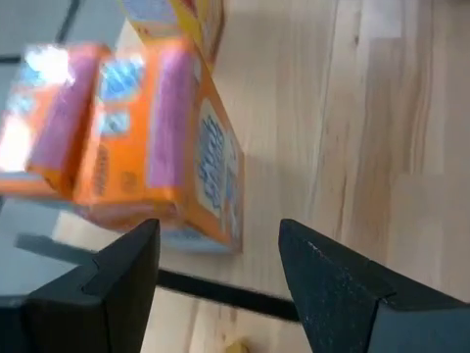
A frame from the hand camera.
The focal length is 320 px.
Q1. If arms enter from the left and right edges of the photo and the nearer arm always does the grasp, should the left arm take the orange box at column 34, row 153?
A1. Yes

Q2. Which way should the yellow box at column 161, row 19 be pushed to move it toward the middle of the photo, left or right?
A2. Right

